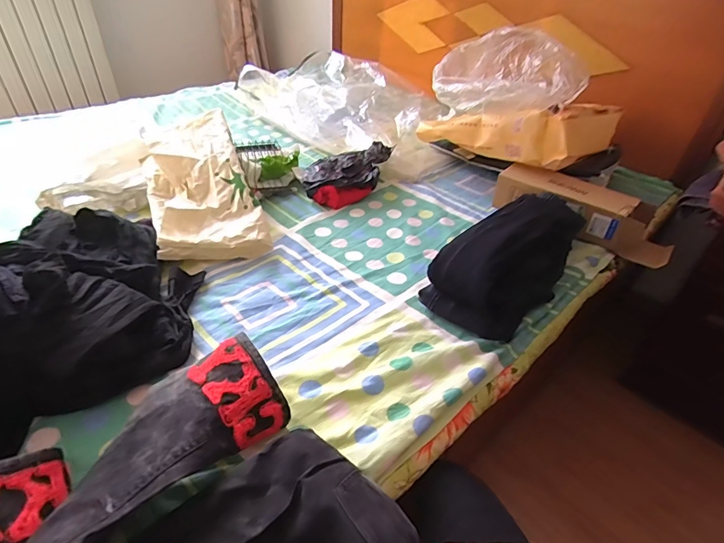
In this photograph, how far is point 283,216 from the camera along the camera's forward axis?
985mm

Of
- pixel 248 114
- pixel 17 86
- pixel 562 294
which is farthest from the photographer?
pixel 17 86

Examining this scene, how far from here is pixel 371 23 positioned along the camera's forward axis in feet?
5.805

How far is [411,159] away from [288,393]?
2.667 feet

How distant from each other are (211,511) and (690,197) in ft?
3.411

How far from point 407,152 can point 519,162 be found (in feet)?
1.097

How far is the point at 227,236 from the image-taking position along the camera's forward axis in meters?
0.822

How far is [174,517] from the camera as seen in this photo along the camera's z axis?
430 mm

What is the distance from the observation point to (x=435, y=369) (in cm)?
65.9

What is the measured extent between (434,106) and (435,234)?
82.0cm

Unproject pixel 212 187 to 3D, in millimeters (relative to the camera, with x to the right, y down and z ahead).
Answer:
(-321, -180, 909)

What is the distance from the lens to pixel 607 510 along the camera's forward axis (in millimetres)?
938

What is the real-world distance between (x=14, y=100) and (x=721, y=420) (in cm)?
280.6

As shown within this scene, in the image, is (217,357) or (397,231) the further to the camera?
(397,231)

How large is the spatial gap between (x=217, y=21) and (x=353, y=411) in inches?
91.61

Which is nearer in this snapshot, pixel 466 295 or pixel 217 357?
pixel 217 357

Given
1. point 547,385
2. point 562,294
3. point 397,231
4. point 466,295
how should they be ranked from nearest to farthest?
point 466,295 → point 562,294 → point 397,231 → point 547,385

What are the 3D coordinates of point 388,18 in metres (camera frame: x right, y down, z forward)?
(0.103, -0.993, 1.665)

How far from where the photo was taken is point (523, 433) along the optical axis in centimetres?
109.1

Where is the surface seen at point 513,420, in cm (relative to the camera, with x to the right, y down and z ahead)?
(40.0, 39.2, 112.0)

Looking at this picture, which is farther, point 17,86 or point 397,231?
point 17,86

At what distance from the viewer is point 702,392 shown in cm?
108.6

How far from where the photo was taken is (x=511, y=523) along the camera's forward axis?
54.8 cm
